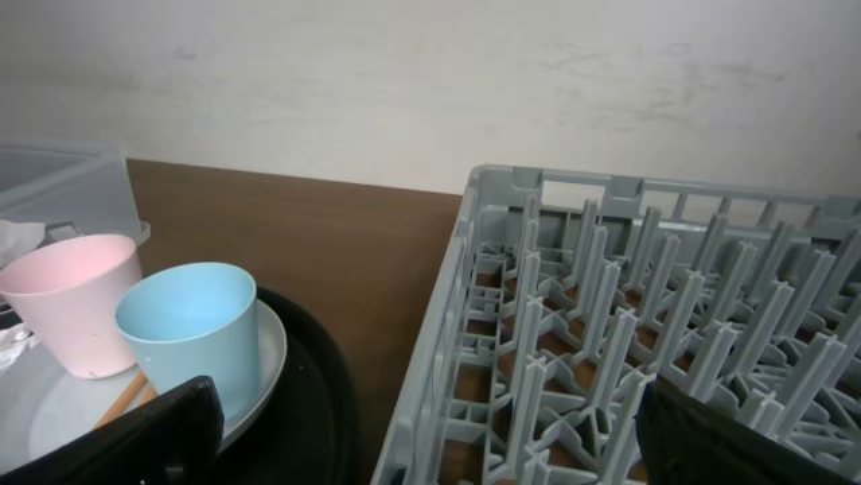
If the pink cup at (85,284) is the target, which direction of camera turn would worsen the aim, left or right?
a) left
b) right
b
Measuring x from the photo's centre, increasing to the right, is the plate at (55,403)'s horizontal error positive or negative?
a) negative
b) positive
a
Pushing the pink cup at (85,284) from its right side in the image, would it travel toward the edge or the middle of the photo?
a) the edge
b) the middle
a
